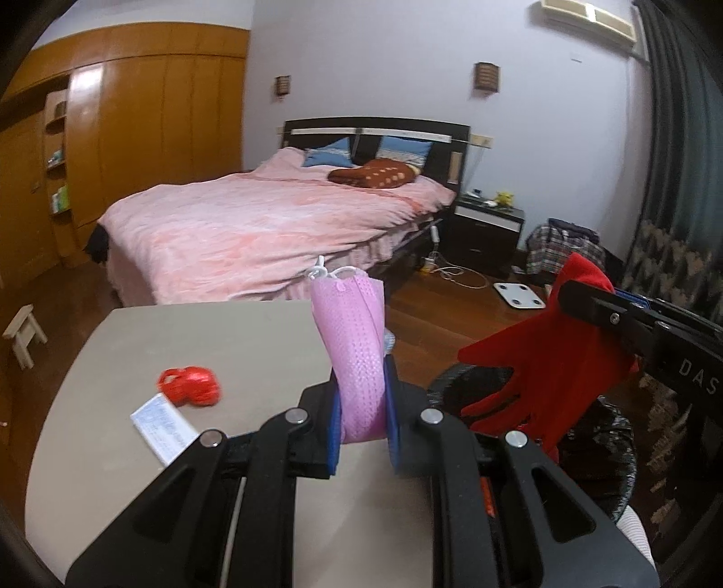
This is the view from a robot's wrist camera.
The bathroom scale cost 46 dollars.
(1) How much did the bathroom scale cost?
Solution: The bathroom scale cost 46 dollars.
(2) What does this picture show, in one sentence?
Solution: A gripper holds up a pink face mask in a bedroom, while a second gripper holds a red glove-like item over a bin.
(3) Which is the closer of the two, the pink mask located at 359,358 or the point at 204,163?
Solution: pink mask located at 359,358
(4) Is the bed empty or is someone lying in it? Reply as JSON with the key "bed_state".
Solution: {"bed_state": "empty"}
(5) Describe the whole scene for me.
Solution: This is a bedroom with a wooden floor, a large bed with pink bedding, wooden wardrobes on the left and a dark curtain on the right. In front is a pale table with a red crumpled item and a white and blue packet on it, beside a bin lined with a black bag. Black gripper jaws hold a pink face mask over the table, and another gripper on the right holds something red over the bin.
